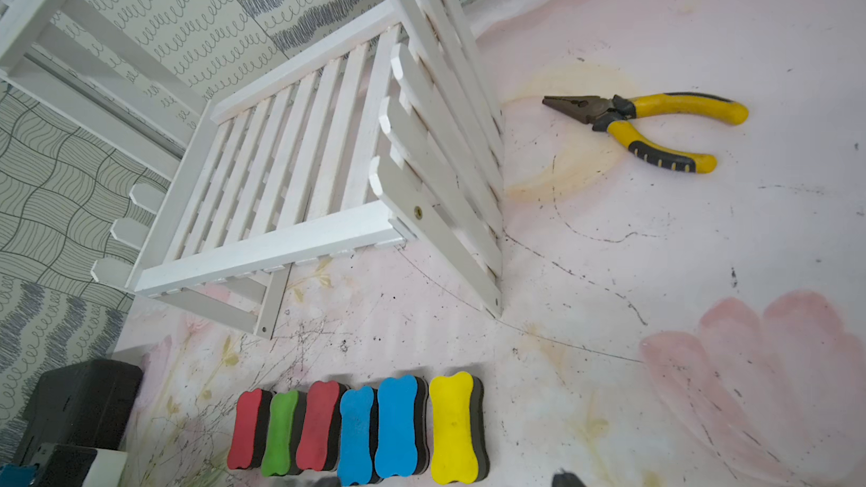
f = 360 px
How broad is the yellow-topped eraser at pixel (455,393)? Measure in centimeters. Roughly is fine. 4
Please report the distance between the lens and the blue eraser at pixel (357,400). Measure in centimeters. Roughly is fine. 31
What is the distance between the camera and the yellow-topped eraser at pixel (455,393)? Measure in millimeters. 265
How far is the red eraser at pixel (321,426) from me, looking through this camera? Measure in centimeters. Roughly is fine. 32
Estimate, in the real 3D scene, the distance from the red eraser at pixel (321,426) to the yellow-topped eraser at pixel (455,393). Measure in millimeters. 135
